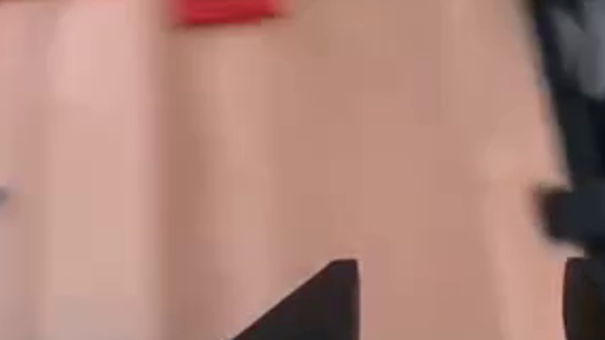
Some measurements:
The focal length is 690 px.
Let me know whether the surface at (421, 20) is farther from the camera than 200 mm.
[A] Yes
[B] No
[A] Yes
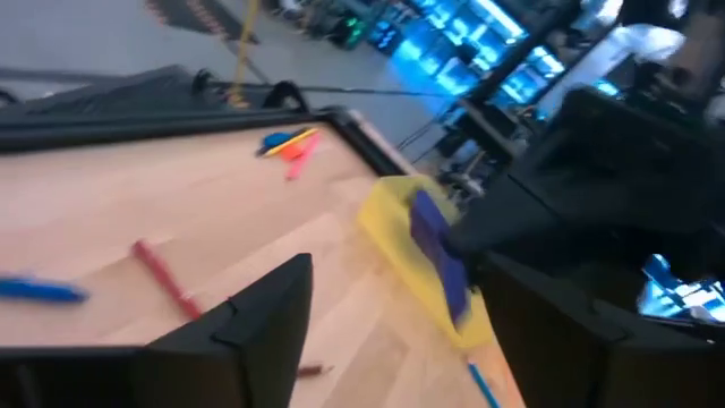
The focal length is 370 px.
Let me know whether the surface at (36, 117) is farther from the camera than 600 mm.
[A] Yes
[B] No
[B] No
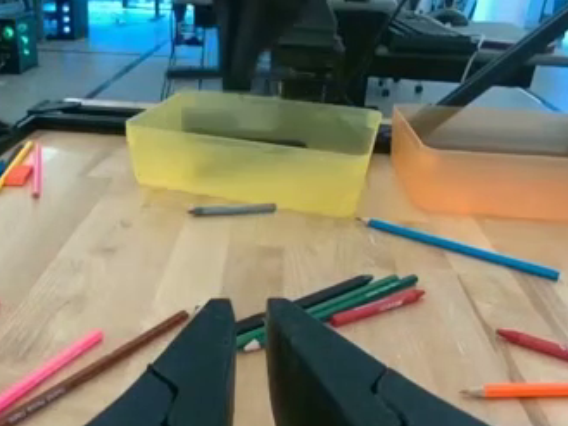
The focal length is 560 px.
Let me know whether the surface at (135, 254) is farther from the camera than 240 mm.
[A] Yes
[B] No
[A] Yes
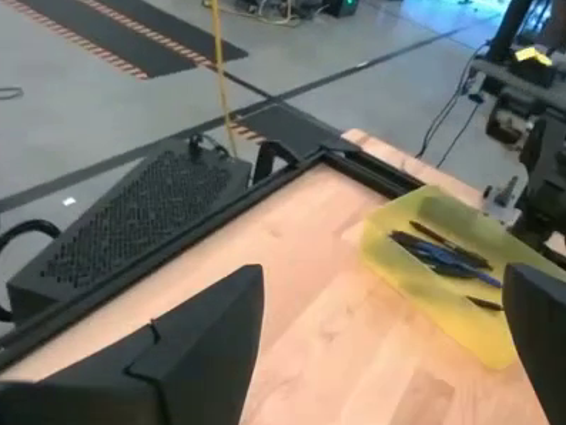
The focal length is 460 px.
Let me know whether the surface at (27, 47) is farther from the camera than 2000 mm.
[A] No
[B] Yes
[B] Yes
